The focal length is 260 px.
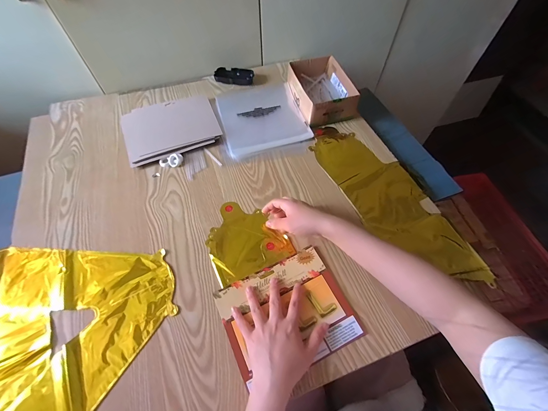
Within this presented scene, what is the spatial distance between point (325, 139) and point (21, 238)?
0.663 metres

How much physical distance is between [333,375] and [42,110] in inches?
40.99

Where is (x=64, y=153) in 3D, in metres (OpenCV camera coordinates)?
(-0.489, -0.123, 0.605)

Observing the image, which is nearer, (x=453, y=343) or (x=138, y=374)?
(x=453, y=343)

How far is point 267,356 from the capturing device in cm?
35.4

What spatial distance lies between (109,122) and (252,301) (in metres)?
0.586

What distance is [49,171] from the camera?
0.576 meters

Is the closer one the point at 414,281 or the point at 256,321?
the point at 414,281

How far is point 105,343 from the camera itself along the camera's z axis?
399 mm

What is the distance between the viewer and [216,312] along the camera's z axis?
0.423m

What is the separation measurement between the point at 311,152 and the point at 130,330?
19.38 inches

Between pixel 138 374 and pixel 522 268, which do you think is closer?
pixel 138 374

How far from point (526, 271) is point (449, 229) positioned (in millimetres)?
651

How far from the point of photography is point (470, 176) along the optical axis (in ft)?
3.109

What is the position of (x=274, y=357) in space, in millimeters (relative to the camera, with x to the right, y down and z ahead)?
(0, 208, 353)

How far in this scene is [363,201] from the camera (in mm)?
541

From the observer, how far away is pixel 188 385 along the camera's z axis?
0.372 m

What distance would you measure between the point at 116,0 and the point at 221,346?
749 mm

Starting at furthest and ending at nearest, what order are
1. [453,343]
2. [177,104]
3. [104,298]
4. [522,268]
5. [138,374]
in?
[522,268] → [177,104] → [104,298] → [138,374] → [453,343]

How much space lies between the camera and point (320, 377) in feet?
1.237

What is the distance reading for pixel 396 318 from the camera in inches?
16.56

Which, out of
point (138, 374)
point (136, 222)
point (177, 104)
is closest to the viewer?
point (138, 374)

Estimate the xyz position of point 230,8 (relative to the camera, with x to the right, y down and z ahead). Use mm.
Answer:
(-114, -511, 672)
